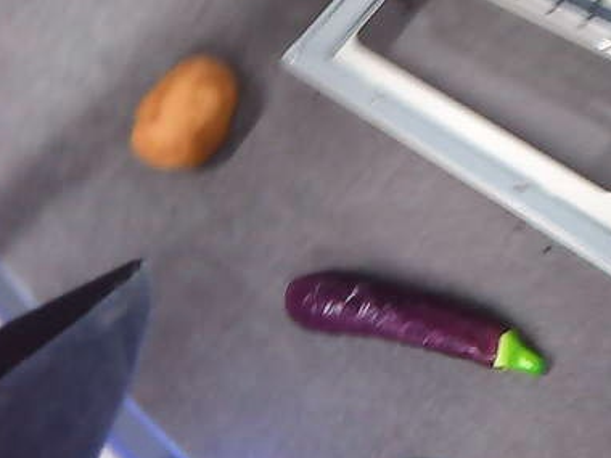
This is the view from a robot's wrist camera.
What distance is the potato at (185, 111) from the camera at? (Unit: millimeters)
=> The potato at (185, 111) appears at a camera distance of 536 mm.
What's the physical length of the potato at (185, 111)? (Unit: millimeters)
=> Taking its longest dimension, the potato at (185, 111) measures about 98 mm.
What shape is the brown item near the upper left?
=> It is a lumpy, rounded oval.
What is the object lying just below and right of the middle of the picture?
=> It looks like an eggplant, possibly a toy one.
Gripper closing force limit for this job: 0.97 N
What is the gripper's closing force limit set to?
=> 0.97 N
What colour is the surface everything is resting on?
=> Grey
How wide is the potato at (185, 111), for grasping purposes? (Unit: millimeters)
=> The estimated width of the potato at (185, 111) is 68 mm.
